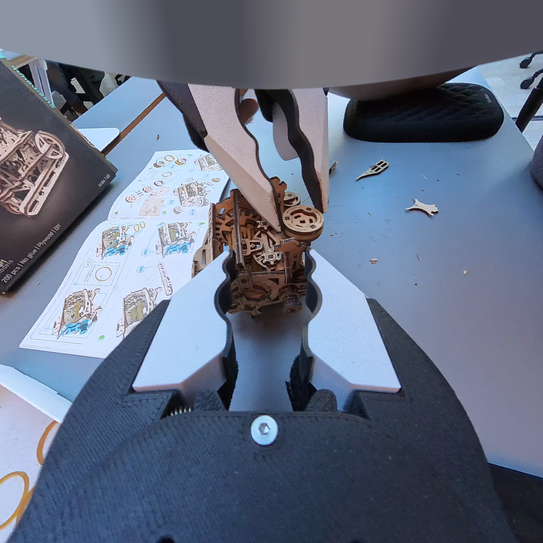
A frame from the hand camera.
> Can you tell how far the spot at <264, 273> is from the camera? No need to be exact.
136 millimeters
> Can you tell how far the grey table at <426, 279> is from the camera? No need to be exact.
186 millimeters
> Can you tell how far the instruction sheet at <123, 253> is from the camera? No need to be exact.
241 millimeters
